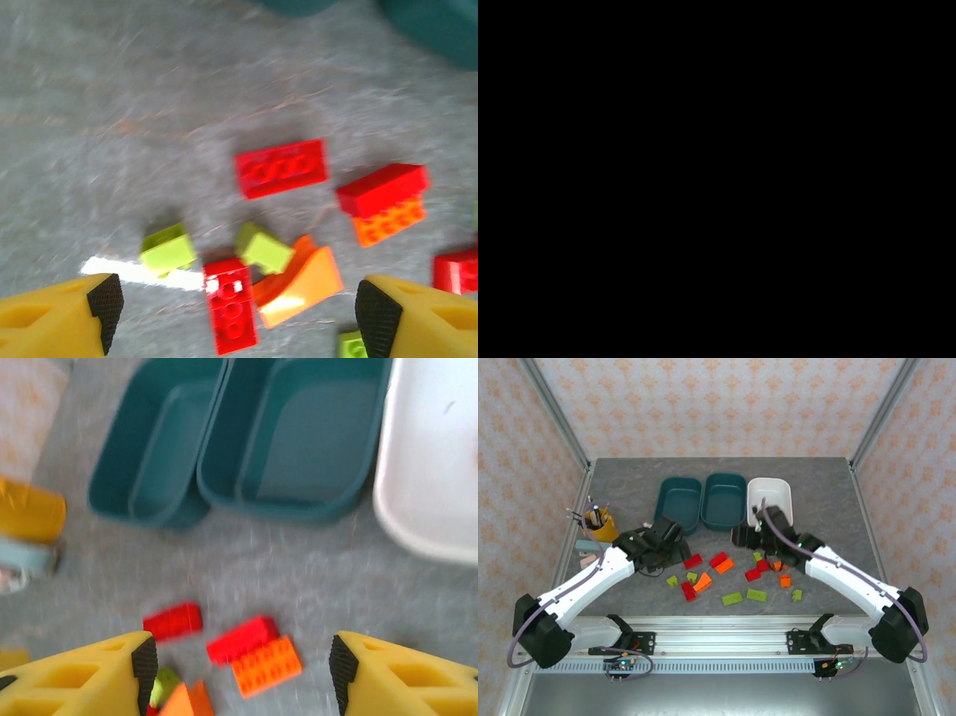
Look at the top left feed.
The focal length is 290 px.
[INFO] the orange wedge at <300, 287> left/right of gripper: right
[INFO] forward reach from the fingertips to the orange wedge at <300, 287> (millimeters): 88
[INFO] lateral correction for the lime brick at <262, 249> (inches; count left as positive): -0.6
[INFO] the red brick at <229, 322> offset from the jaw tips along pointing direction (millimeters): 78
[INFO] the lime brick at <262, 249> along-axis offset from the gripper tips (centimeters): 9.1
